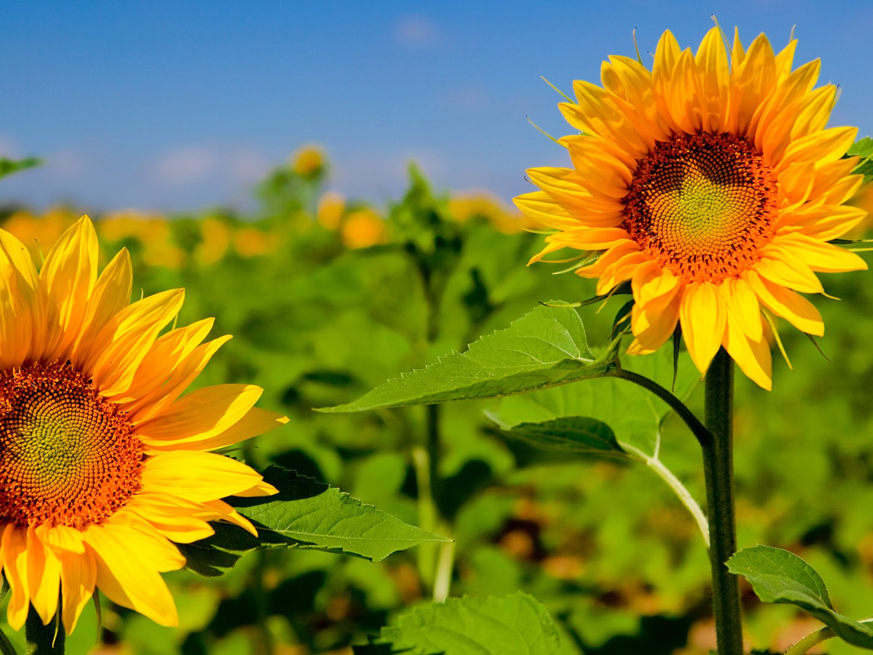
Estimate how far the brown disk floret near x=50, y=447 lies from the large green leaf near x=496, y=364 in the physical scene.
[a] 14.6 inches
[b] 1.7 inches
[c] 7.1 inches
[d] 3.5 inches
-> c
